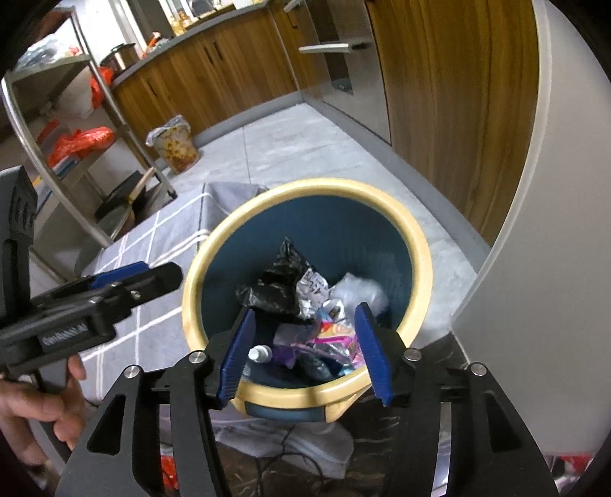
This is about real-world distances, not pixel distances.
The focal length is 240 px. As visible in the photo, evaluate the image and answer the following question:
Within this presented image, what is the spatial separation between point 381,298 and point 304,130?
3.192 feet

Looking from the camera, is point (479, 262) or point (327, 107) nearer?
point (479, 262)

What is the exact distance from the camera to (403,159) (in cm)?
52.9

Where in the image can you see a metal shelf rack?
(57, 126)

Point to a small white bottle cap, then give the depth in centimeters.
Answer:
(261, 353), 25.4 centimeters

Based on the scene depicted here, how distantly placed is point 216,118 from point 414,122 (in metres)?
1.315

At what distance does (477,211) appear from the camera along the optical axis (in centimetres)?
33.3

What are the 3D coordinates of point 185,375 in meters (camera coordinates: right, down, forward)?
(-0.039, 0.040, 0.062)

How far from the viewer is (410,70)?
1.022 ft

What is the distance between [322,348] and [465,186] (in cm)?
36.5

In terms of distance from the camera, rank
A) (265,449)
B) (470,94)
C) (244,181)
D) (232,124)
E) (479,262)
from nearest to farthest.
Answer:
(470,94)
(265,449)
(479,262)
(244,181)
(232,124)

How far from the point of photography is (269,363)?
0.295 m

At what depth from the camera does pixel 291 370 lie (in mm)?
326

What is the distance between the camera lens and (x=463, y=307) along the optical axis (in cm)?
30.5

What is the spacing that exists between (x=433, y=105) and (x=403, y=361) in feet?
1.420

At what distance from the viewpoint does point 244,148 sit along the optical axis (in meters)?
1.101

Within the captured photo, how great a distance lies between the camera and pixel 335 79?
2.213 ft

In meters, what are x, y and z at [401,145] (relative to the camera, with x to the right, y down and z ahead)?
(0.237, -0.265, 0.505)

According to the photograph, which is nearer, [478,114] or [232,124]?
[478,114]
